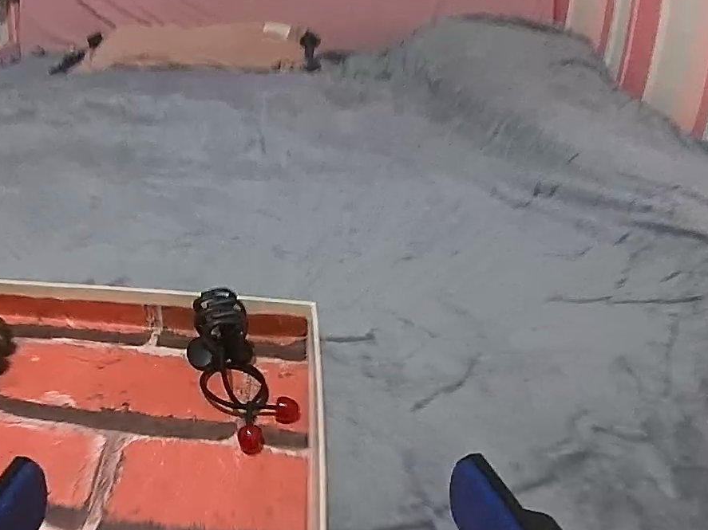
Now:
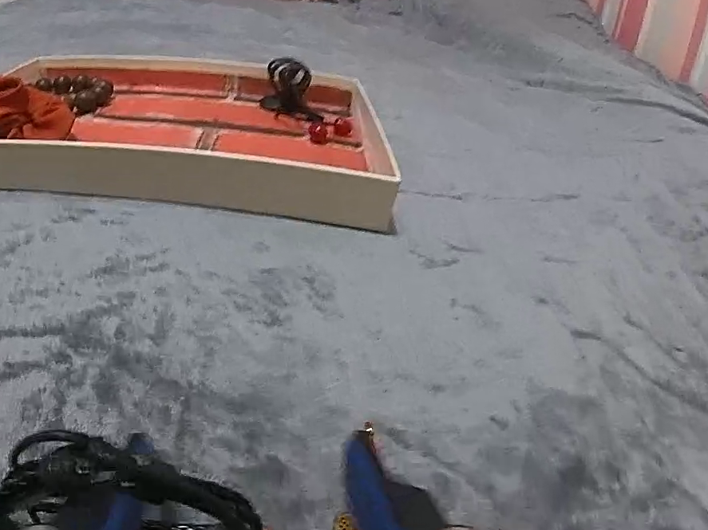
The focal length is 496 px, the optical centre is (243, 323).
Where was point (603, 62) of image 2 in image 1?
[623, 152]
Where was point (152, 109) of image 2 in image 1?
[54, 382]
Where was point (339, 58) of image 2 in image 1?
[309, 197]
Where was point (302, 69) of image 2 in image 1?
[235, 308]
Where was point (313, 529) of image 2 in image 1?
out of view
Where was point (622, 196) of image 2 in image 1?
[645, 430]
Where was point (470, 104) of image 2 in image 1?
[467, 262]
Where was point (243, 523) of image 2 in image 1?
out of view
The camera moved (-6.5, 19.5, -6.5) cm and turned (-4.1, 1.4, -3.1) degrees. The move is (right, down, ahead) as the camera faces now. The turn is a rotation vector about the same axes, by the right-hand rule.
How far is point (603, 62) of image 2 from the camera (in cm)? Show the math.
Match in image 1: (623, 152)
Lens distortion: too large to triangulate
Depth ~ 57.6 cm
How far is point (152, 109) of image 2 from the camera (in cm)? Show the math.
Match in image 1: (54, 382)
Lens distortion: too large to triangulate
Depth ~ 39.7 cm
